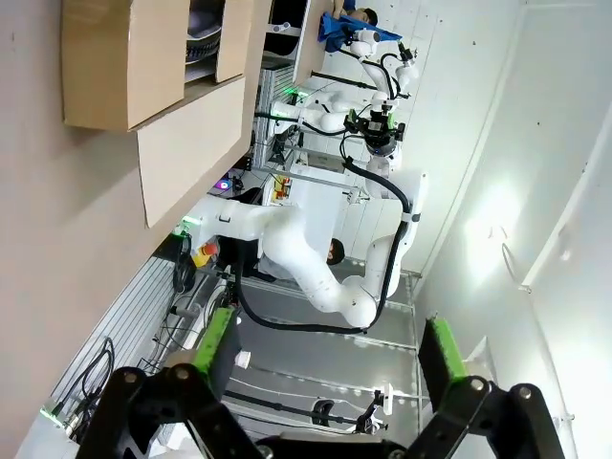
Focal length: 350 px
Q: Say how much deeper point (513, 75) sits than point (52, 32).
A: around 2.54 m
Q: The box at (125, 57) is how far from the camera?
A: around 0.26 m
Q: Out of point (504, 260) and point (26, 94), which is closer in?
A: point (26, 94)
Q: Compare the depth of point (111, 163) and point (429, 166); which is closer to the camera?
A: point (111, 163)
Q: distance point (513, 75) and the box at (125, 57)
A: around 3.67 m
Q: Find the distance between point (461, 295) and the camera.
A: around 3.17 m
